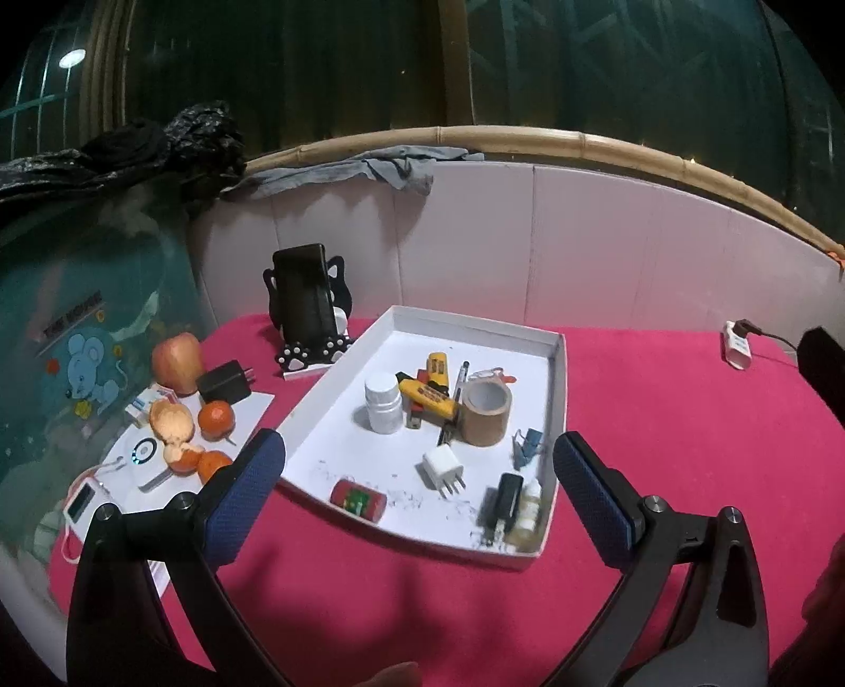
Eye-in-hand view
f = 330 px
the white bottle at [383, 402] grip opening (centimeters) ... 3.4
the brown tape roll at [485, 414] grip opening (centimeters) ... 4.8
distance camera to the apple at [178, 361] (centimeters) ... 34.0
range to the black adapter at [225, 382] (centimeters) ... 34.4
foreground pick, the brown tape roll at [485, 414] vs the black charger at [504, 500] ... black charger
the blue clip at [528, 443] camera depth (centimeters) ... 27.6
